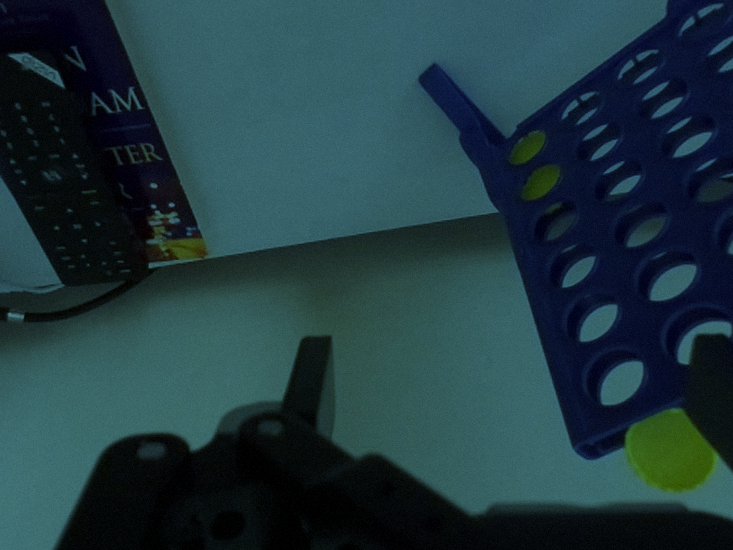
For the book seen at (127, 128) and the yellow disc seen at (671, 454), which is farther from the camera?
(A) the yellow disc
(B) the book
(B)
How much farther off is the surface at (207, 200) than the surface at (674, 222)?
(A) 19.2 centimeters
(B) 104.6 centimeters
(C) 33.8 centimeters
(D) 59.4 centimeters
(A)
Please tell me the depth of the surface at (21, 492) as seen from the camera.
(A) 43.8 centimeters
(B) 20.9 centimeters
(A)
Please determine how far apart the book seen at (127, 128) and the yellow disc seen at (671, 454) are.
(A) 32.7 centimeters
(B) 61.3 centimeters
(A)
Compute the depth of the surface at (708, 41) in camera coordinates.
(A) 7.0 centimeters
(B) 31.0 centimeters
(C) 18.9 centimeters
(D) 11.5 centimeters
(B)
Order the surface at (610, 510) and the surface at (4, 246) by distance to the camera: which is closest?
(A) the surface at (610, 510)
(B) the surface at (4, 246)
(A)
